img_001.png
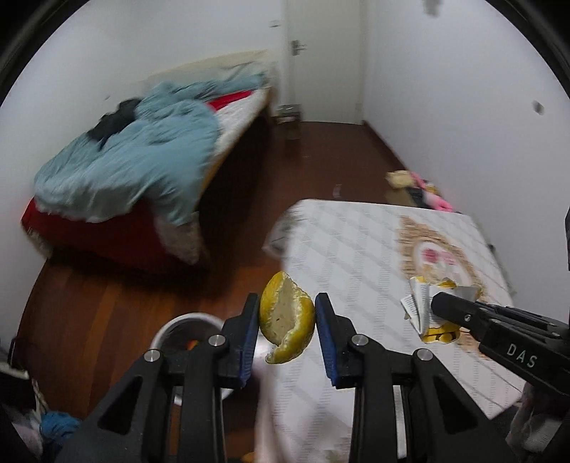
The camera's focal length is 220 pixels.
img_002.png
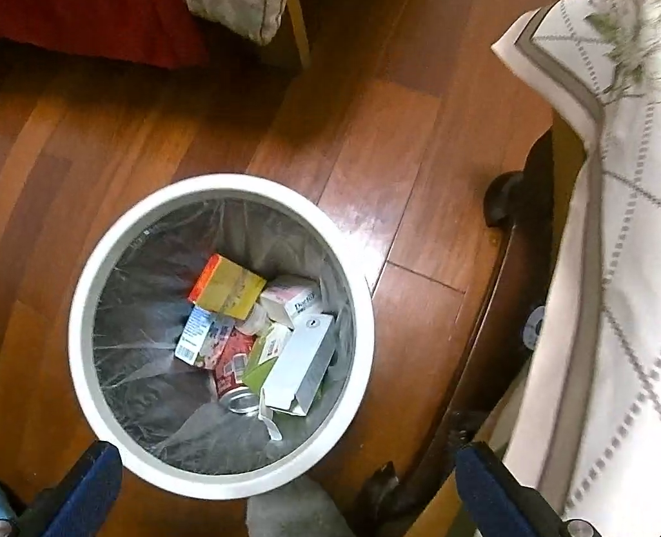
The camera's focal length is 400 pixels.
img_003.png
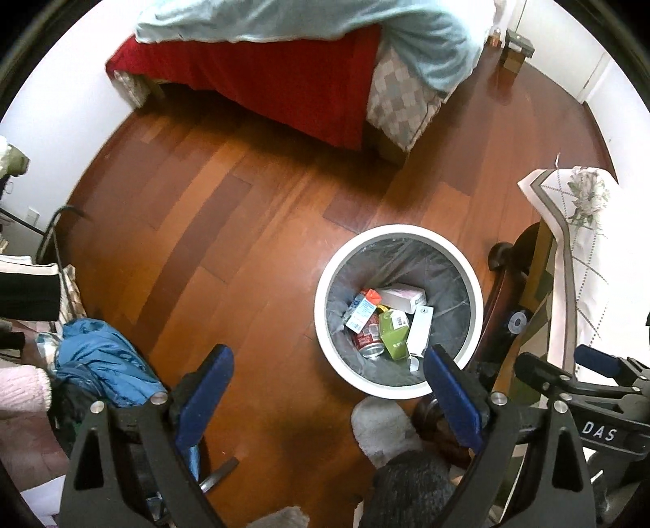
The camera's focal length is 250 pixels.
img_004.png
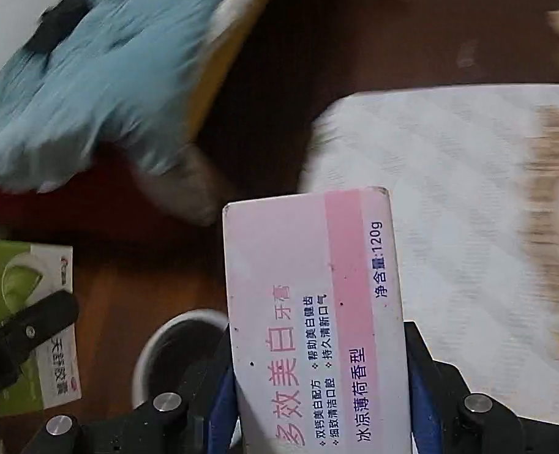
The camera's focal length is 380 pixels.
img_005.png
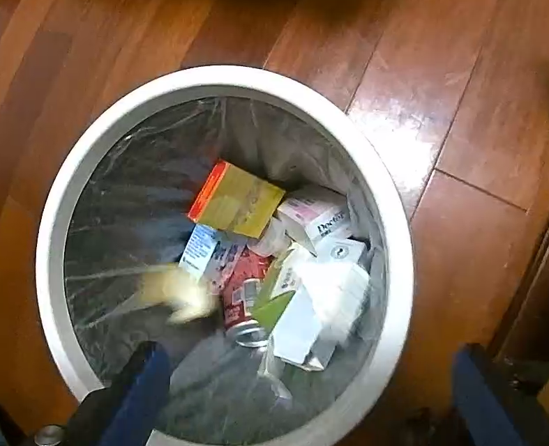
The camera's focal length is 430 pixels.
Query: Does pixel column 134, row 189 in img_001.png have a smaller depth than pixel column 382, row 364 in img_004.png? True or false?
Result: false
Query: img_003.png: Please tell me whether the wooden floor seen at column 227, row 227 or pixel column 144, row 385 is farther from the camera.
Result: the wooden floor seen at column 227, row 227
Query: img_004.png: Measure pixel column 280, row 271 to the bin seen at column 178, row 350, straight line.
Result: 0.634 m
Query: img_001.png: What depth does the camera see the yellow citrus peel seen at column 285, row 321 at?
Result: 0.109 m
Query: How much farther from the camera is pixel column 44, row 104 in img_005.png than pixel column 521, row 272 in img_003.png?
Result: 0.124 m
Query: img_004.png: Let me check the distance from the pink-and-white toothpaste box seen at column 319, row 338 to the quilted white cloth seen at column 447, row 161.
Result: 0.340 m
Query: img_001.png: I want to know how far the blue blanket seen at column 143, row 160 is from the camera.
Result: 0.560 m
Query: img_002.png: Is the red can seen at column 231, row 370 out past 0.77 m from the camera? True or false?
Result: false
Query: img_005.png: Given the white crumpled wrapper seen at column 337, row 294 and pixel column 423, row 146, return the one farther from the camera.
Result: pixel column 423, row 146
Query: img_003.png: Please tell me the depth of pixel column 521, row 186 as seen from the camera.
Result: 0.404 m
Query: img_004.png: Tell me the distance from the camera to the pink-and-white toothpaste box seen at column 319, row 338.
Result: 0.089 m
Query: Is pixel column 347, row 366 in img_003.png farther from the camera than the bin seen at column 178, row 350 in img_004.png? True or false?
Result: false
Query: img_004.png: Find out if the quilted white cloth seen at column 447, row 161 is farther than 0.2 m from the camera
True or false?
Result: true
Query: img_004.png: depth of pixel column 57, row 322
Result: 0.163 m
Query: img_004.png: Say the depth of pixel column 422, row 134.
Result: 0.398 m
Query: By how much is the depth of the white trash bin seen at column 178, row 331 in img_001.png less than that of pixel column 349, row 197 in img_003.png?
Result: 0.156 m
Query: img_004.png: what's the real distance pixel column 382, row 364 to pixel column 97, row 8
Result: 1.626 m
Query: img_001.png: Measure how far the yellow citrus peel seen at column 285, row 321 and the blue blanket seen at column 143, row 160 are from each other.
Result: 0.719 m
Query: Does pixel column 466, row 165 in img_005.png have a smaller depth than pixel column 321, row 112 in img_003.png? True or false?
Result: true
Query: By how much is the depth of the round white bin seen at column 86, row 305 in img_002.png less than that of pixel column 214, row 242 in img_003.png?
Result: 0.388 m
